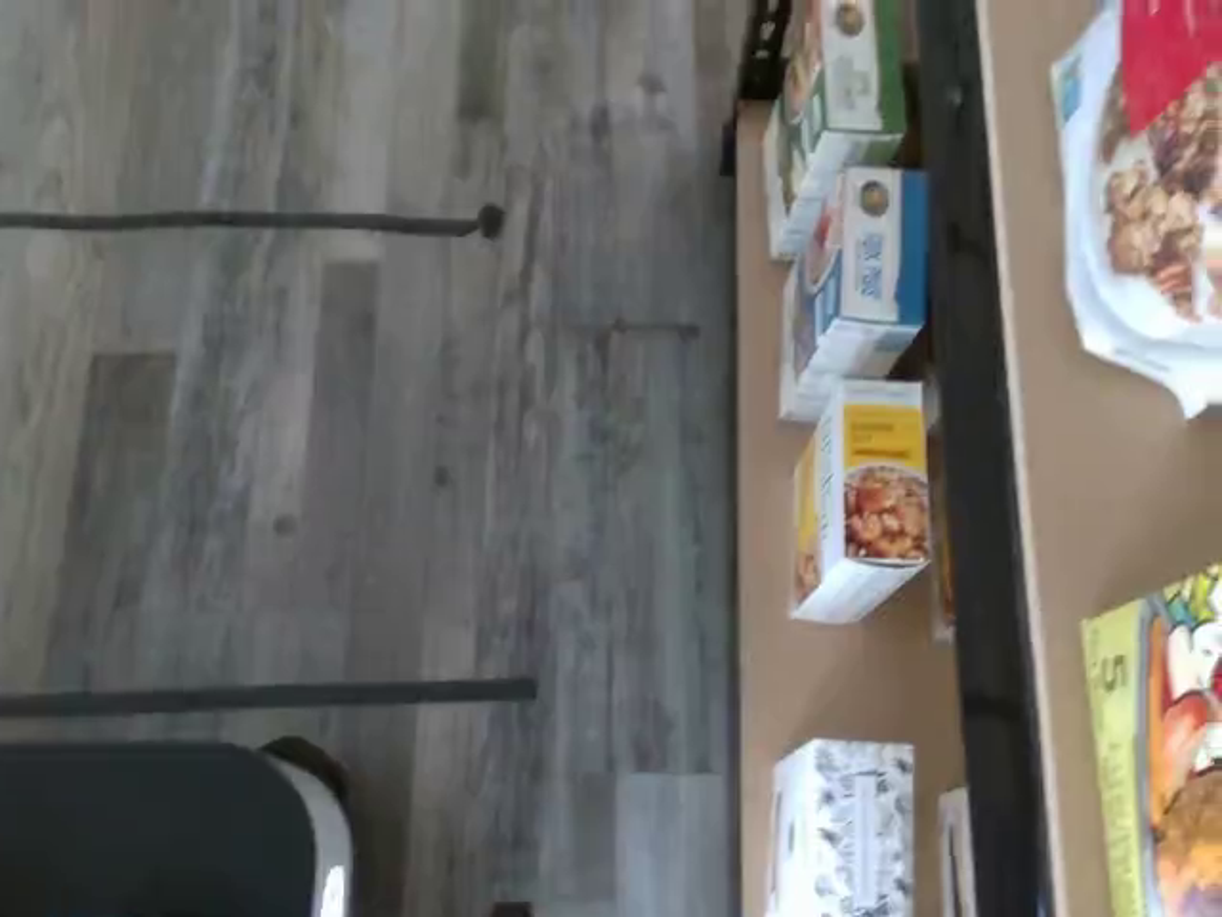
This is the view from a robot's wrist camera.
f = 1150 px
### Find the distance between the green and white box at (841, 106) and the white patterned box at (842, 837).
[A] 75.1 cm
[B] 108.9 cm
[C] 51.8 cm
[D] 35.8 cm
C

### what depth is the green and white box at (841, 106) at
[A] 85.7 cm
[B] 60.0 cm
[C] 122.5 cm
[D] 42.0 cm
A

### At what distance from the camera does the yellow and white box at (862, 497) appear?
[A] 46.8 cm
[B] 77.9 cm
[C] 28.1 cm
B

